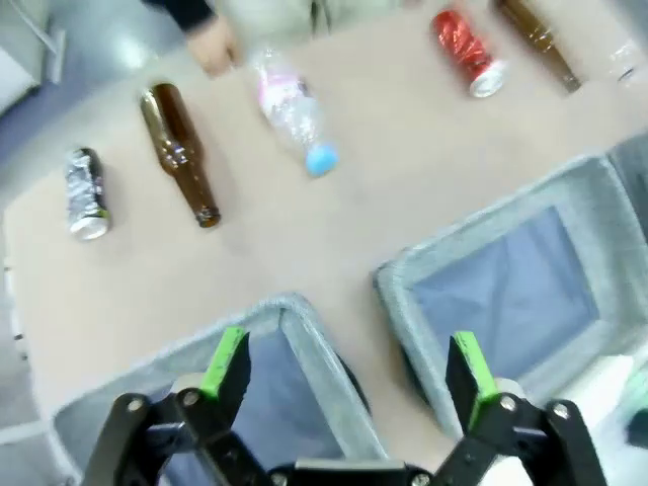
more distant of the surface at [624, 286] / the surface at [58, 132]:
surface at [58, 132]
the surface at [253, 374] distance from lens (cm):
37.1
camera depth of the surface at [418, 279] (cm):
37.4
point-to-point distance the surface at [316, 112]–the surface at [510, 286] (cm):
29.1
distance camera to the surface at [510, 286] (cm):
37.6
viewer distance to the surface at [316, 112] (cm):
38.7
